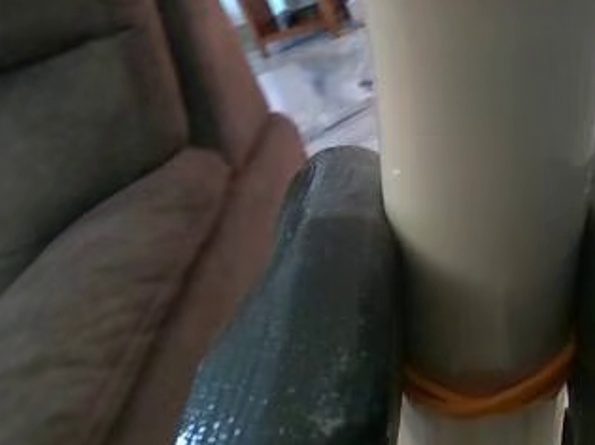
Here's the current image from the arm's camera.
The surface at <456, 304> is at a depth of 0.076 m.
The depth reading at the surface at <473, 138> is 0.064 m.
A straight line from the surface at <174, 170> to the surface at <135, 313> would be 0.182 m long.
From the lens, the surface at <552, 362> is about 0.081 m away.
